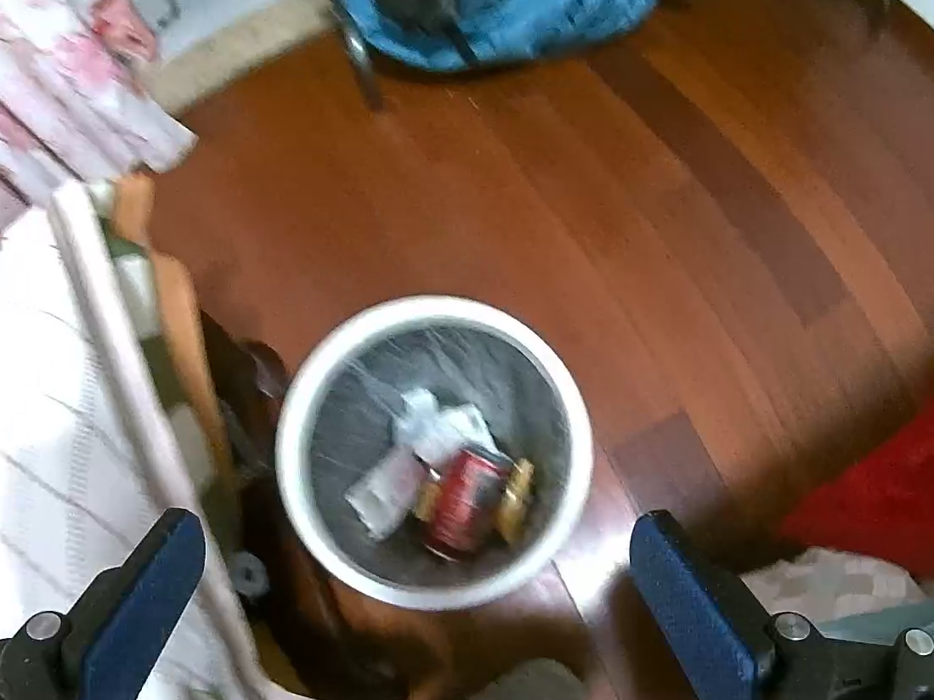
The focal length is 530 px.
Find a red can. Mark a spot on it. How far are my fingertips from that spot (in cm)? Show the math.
Where the fingertips would meet: at (420, 509), depth ~ 12.9 cm
Red can: at (460, 526), depth ~ 47.2 cm
Forward = object depth - fingertip depth = 47.2 - 12.9 = 34.3 cm
Right of the fingertips ~ 4.0 cm
Down from the fingertips ~ 11.4 cm
Straight-line distance = sqrt(forward**2 + right**2 + down**2) = sqrt(34.3**2 + 4.0**2 + 11.4**2) = 36.4 cm
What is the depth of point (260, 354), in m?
0.733
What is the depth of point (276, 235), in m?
0.832
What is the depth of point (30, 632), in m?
0.061
